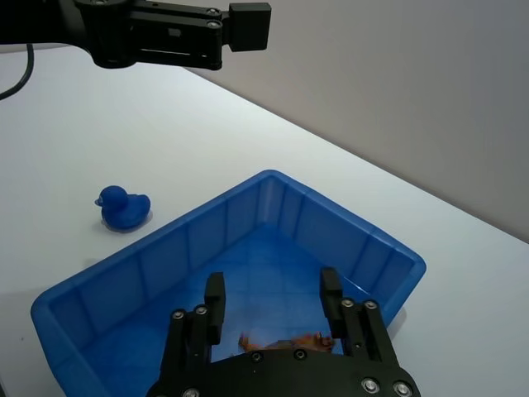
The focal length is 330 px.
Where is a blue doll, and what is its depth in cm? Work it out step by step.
Position in the image: (124, 208)
Opposite edges: (95, 201), (147, 219)
Apparent size = √((147 − 95)² + (219 − 201)²) = 55 px
Actual size ≈ 5.6 cm
Depth = focal length × actual size ÷ apparent size = 330 × 5.6 ÷ 55 = 33.6 cm
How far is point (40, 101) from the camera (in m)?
0.547
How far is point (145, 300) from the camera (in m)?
0.276
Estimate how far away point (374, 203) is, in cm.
43.8
